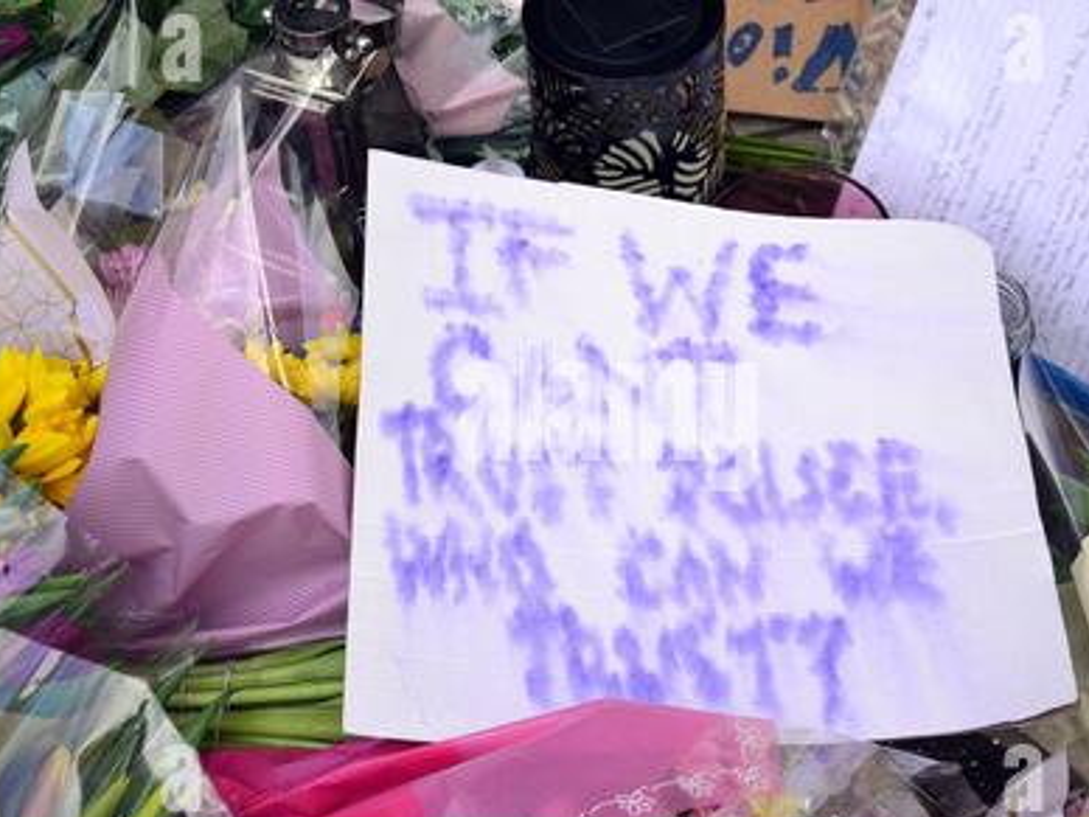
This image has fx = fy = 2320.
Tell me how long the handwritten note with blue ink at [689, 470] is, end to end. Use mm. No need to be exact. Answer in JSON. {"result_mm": 299}
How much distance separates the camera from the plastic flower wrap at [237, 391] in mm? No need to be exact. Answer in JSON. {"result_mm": 958}
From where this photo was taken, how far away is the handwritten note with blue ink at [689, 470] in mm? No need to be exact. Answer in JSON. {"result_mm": 998}
